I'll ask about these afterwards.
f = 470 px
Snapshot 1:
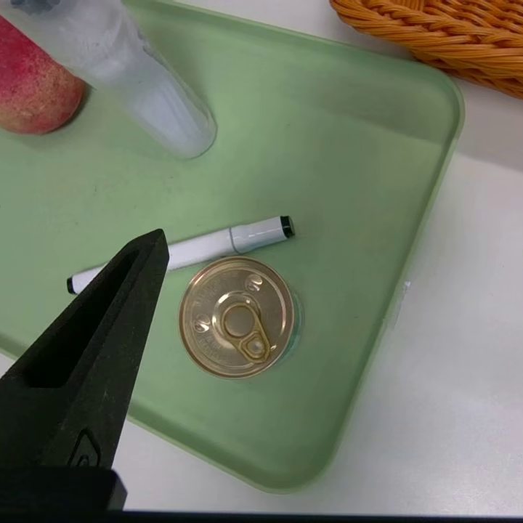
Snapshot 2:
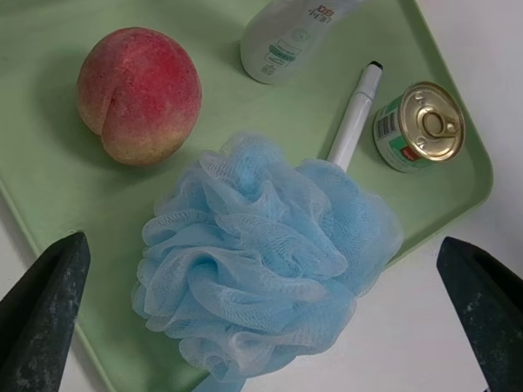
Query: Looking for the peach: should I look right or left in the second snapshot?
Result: left
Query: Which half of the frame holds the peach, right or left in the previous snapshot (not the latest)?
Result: left
